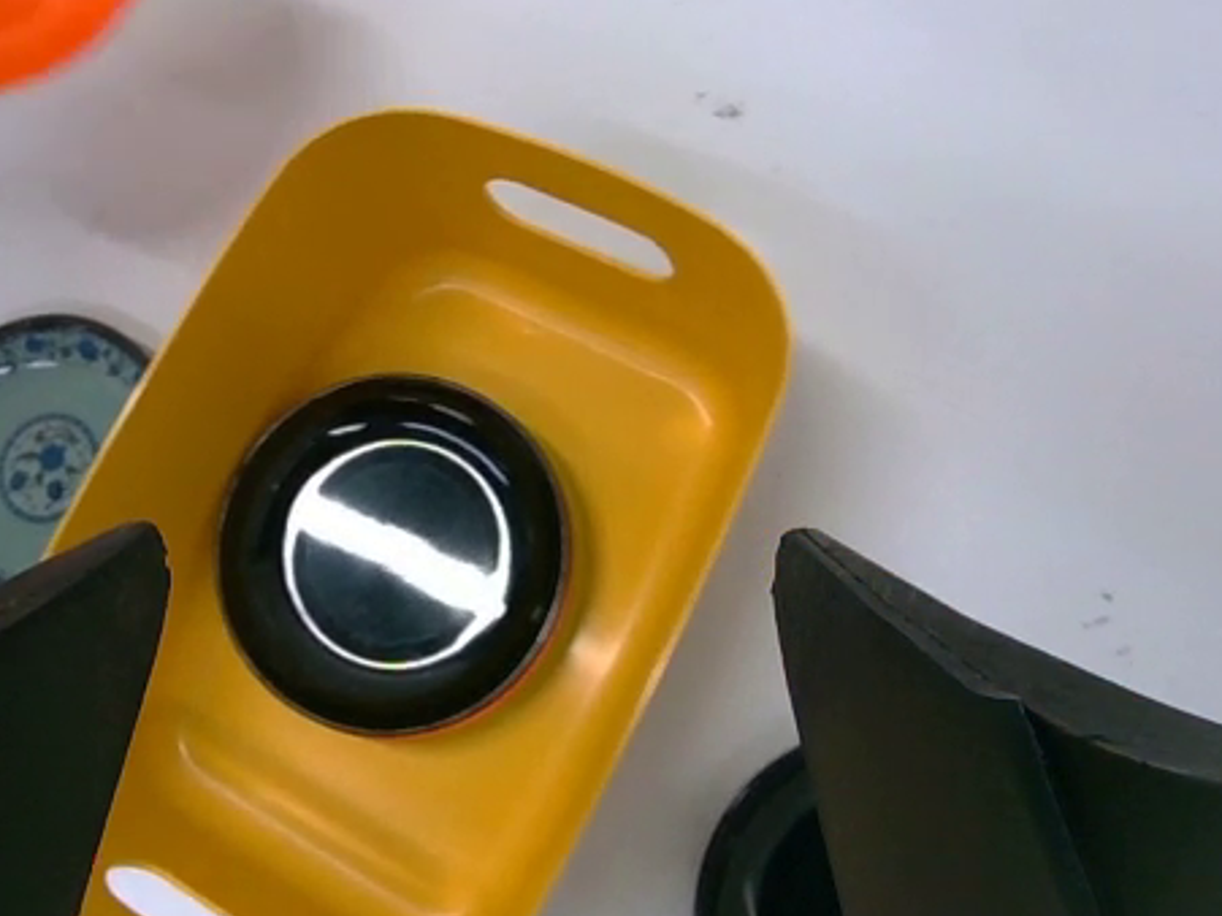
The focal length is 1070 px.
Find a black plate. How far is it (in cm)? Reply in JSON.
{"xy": [394, 521], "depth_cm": 44.0}
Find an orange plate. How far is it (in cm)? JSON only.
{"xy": [388, 860], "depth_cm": 44.3}
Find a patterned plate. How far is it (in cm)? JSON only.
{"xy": [4, 434], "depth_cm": 51.8}
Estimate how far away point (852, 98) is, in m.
0.493
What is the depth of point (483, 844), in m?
0.438
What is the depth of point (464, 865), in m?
0.437
